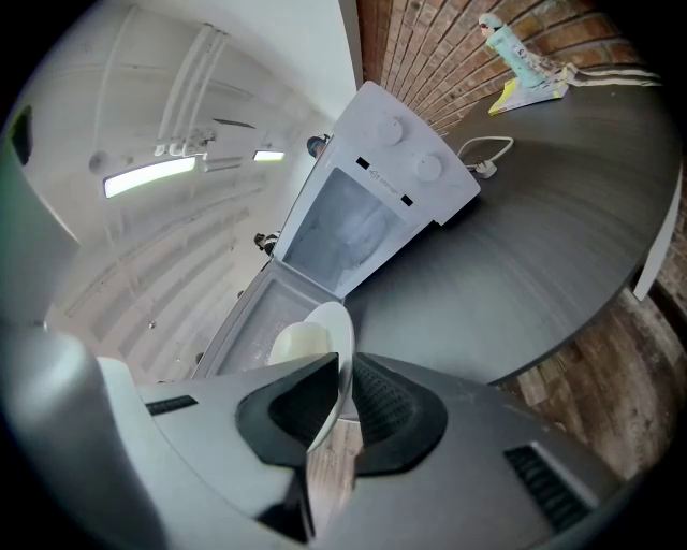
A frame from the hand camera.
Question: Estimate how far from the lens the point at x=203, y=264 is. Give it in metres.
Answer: 3.676 m.

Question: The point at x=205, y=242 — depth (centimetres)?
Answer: 342.9 cm.

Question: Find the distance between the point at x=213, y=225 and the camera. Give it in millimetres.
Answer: 3434 mm.

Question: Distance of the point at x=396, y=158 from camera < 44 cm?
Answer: Yes.

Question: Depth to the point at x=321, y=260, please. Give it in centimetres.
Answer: 53.8 cm.

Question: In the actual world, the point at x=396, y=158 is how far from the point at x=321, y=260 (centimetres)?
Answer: 38.8 cm.

